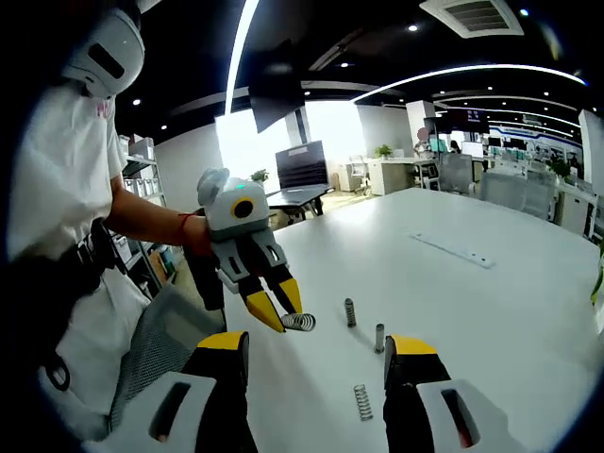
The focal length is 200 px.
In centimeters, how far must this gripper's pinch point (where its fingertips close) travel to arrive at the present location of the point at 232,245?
15.3

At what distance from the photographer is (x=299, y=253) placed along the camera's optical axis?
2.041ft

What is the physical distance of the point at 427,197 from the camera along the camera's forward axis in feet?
2.999

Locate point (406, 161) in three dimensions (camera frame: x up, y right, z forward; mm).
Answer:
(1469, 1772, 3248)

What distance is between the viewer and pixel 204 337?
1.036ft

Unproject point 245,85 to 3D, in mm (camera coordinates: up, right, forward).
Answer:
(2565, -1087, 2450)

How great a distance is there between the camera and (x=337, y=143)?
4416 mm

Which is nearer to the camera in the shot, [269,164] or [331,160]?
[269,164]

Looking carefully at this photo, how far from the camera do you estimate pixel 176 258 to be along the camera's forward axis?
264.3 centimetres

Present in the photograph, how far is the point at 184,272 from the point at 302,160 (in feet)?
7.649

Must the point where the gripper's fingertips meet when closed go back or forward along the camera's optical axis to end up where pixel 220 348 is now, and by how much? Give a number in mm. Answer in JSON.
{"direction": "back", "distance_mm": 48}

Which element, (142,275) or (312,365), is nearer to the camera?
(312,365)

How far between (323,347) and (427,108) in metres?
5.990

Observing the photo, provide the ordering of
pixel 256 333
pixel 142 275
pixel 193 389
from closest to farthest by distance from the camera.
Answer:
pixel 193 389 → pixel 256 333 → pixel 142 275

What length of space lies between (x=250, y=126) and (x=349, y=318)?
431.2cm

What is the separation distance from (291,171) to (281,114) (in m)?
0.327

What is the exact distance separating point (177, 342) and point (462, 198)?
122.6 cm

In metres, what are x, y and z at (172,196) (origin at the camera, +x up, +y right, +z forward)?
(0.863, -2.757, 3.206)

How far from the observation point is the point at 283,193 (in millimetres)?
1072

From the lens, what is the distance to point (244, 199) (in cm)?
20.8

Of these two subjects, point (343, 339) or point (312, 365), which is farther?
point (343, 339)

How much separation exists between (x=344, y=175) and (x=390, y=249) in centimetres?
424.9

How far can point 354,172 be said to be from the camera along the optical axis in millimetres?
4350

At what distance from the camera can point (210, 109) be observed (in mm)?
3044

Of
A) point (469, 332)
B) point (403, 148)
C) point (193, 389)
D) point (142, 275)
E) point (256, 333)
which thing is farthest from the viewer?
point (403, 148)

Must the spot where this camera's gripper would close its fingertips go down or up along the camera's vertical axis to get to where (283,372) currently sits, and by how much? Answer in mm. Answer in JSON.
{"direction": "down", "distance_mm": 141}

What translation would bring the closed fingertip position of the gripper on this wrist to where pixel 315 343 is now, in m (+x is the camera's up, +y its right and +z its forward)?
(-0.111, 0.003, 0.176)
